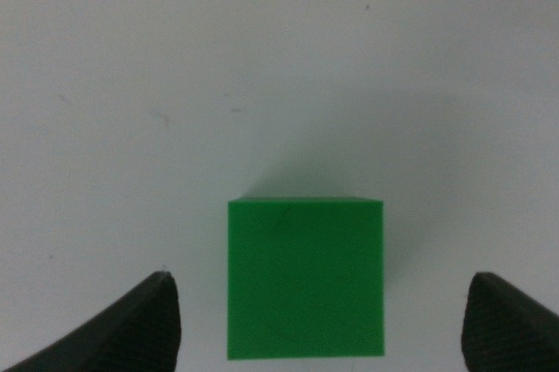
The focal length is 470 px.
Estimate how much forward motion is left before the fingertips draw level with the green cube.
a. 0.009 metres
b. 0.005 metres
c. 0.015 metres
d. 0.026 metres
Answer: d
Sideways, where's the green cube compared to the fingertips?
Answer: left 0.003 metres
